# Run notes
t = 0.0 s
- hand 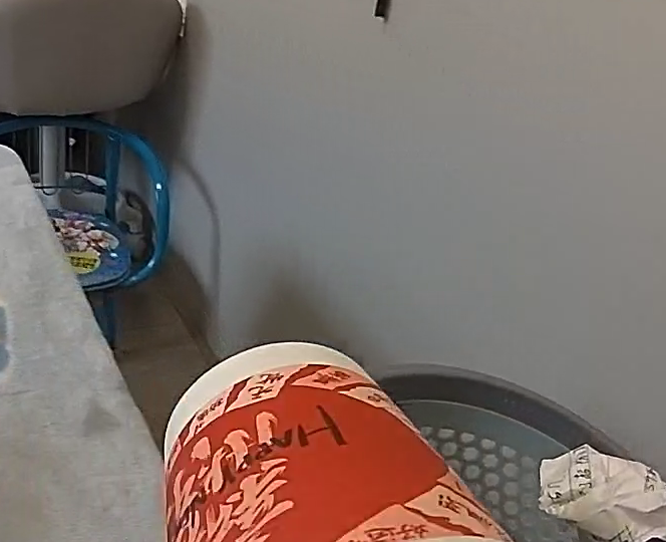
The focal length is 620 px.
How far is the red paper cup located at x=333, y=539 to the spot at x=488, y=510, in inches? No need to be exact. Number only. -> 13
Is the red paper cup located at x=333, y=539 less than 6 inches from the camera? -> yep
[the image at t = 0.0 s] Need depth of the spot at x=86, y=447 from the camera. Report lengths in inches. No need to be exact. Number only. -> 10
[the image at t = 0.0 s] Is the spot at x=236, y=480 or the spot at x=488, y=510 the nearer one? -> spot at x=236, y=480
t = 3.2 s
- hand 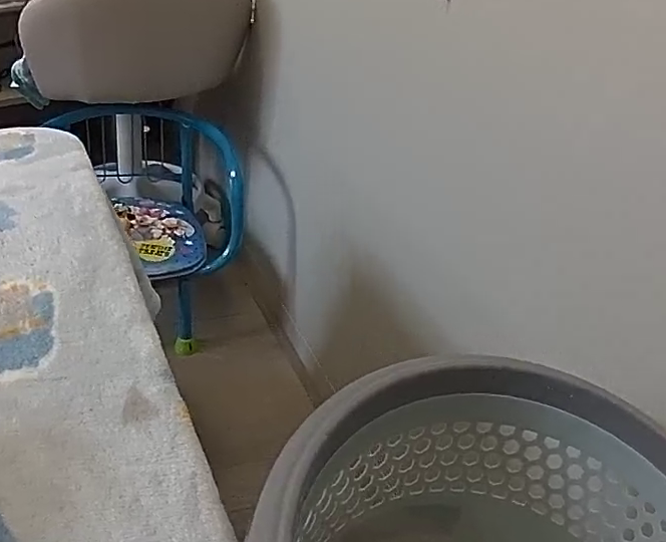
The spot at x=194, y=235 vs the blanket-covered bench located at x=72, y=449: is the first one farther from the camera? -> yep
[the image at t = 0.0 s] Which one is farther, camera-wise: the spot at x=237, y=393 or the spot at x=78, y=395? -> spot at x=78, y=395
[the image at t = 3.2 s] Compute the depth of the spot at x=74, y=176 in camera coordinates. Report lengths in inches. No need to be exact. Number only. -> 19
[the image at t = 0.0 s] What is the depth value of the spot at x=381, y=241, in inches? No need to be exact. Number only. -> 25
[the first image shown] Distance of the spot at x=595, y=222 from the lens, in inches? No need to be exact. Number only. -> 16
